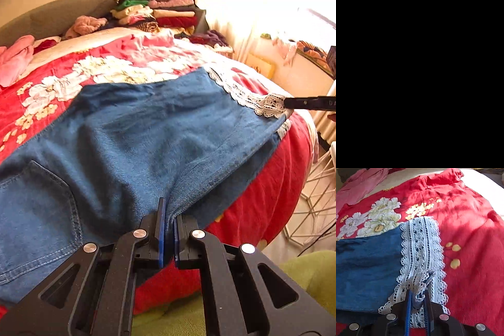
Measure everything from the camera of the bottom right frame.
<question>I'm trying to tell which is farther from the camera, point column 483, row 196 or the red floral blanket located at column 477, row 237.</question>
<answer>Point column 483, row 196 is further.</answer>
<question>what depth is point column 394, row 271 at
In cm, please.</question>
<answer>Close to 20.7 cm.</answer>
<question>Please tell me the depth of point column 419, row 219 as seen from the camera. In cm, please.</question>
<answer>Estimated at 23.5 cm.</answer>
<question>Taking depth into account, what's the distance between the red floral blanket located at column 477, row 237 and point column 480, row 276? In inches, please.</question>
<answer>It's about 3.3 in.</answer>
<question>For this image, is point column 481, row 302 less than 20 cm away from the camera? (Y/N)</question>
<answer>Y</answer>
